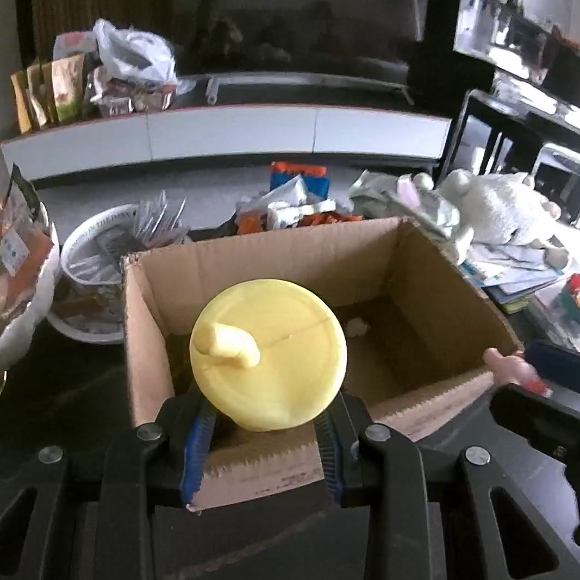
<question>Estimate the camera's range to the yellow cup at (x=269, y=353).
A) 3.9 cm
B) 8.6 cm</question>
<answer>B</answer>
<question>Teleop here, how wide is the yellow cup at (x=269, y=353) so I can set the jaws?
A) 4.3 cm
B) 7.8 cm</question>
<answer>A</answer>
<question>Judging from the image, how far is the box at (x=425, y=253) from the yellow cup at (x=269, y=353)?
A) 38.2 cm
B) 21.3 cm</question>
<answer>B</answer>
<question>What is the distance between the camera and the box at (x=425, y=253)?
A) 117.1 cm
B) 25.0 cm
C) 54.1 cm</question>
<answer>B</answer>
